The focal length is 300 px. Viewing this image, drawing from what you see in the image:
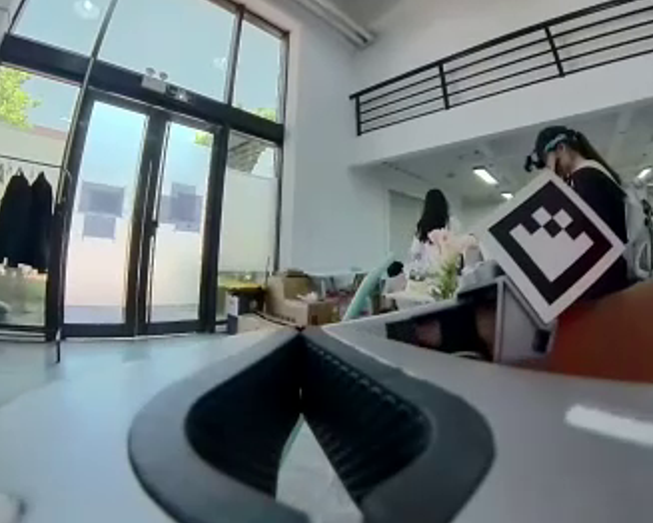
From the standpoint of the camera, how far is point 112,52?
2.184m

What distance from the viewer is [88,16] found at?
6.176ft

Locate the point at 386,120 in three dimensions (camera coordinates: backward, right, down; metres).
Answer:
(-4.281, 0.964, -2.140)

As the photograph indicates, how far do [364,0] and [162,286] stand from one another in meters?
5.737

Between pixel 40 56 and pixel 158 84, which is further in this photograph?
pixel 158 84

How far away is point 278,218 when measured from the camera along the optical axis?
13.178 feet

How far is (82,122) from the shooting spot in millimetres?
2120

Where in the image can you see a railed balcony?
(546, 44)

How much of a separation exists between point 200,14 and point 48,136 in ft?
8.173

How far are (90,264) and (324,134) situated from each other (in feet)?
11.381

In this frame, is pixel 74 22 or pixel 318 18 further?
pixel 318 18

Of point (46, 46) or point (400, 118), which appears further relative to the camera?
point (400, 118)

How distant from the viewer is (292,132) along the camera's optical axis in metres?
3.840

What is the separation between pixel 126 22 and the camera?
7.242 feet

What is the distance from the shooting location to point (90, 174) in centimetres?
228.5

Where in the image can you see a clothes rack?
[0,220]

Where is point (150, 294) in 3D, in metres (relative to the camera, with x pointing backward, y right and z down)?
(-2.867, -1.775, 0.404)

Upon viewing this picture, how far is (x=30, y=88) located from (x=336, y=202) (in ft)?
13.187

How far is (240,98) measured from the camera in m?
3.442
